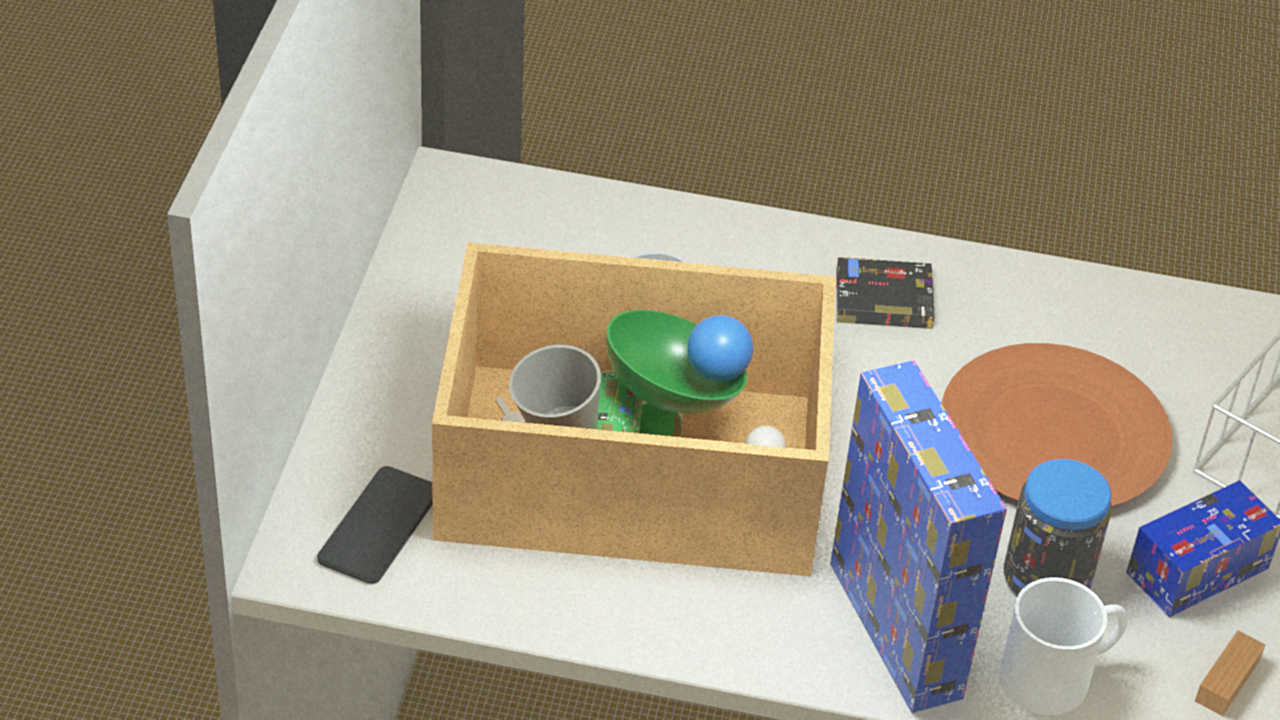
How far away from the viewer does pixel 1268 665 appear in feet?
8.14

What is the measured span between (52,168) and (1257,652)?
2477mm

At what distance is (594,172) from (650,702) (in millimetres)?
1131

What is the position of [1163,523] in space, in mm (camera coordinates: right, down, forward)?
(519, 162, 2511)

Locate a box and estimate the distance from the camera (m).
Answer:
[1204,548], 2.490 m

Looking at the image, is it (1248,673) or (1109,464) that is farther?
(1109,464)

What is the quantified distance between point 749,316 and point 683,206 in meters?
0.33

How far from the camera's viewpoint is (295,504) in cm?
256.4

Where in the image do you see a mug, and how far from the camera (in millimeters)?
(1057, 623), 2454 millimeters

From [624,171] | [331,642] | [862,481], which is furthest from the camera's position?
[624,171]

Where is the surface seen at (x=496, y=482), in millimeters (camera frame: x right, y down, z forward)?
(-140, 120, 2471)

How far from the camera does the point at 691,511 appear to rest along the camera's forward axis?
247.8 centimetres

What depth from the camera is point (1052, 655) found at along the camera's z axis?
2.36 meters

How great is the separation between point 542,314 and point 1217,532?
72.3 cm

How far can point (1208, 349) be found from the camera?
2.79m

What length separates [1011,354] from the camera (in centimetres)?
274.9

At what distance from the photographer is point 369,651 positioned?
322.2 cm

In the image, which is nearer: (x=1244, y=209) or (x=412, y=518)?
(x=412, y=518)

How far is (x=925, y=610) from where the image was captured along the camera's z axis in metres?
2.32
